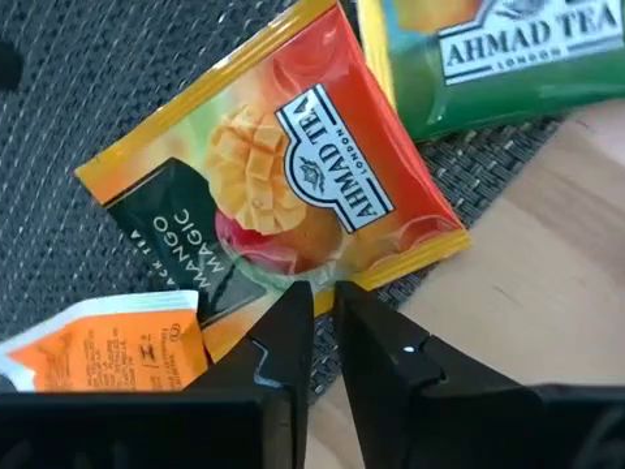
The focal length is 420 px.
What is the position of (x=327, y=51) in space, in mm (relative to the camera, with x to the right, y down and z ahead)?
(3, -40, 93)

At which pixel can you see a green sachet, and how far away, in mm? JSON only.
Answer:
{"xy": [529, 52], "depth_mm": 83}

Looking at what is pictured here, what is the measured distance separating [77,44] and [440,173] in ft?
0.345

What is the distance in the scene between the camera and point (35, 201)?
5.01 inches

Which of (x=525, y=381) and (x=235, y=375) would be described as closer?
(x=235, y=375)

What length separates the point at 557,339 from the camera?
0.297 feet

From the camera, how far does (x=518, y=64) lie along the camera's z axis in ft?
0.274

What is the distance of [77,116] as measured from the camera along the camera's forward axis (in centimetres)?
11.9

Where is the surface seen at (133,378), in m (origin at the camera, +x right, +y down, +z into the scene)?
(-0.051, 0.041, 0.119)

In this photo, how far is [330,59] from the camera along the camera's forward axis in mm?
93

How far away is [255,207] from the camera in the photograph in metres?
0.102

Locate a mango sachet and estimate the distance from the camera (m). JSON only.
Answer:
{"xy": [281, 183], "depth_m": 0.099}

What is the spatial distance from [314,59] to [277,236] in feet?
0.134

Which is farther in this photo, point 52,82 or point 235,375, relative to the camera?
point 52,82

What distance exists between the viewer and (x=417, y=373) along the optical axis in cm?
6.5

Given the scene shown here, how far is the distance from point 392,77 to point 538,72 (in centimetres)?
2.7

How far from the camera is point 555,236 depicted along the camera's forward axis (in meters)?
0.087

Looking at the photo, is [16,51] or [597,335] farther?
[16,51]

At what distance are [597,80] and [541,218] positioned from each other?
27mm
